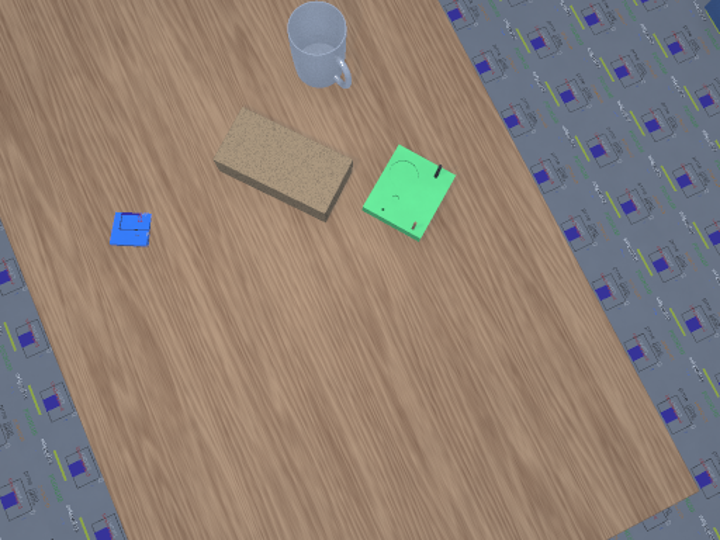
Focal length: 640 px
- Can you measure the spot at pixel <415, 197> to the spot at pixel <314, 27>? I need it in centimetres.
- 32.5 cm
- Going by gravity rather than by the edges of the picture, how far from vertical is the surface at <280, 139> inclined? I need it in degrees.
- 90°
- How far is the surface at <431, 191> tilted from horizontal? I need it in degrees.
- 0°
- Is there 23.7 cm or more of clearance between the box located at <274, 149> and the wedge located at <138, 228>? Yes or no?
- No
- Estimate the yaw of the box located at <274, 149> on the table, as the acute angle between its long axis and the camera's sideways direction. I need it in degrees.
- 26°
